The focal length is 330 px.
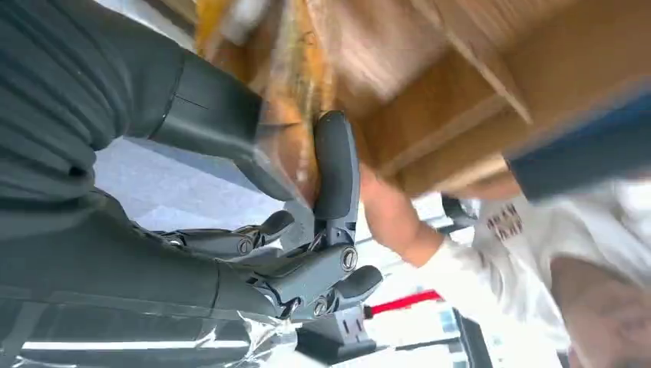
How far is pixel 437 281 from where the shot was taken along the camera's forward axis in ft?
2.383

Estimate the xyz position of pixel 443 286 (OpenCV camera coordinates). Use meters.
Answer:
(0.257, 0.219, 0.724)

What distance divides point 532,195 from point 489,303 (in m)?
0.421

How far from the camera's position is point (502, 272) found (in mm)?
707

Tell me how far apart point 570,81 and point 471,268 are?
579 mm

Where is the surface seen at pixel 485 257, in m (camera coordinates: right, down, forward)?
(0.352, 0.158, 0.730)

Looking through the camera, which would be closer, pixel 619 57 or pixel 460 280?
pixel 619 57

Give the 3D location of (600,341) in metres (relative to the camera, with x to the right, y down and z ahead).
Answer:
(0.449, 0.254, 0.538)

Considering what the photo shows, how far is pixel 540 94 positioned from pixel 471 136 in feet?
0.160

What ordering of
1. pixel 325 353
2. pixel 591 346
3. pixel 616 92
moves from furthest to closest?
pixel 325 353 → pixel 591 346 → pixel 616 92

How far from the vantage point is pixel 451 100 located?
8.81 inches

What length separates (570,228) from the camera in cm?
66.3

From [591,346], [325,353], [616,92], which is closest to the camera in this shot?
[616,92]

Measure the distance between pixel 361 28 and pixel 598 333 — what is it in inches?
25.30

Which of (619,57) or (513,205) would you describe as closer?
(619,57)

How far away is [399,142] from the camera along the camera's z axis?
0.773 ft

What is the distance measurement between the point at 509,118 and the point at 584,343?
22.38 inches

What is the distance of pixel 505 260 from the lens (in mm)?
717

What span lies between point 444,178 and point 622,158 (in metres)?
0.250

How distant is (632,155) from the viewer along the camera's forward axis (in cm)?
34.0

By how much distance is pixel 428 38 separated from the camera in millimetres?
218

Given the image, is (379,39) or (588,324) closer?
(379,39)

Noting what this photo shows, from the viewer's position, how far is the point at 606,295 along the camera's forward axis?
1.834 ft
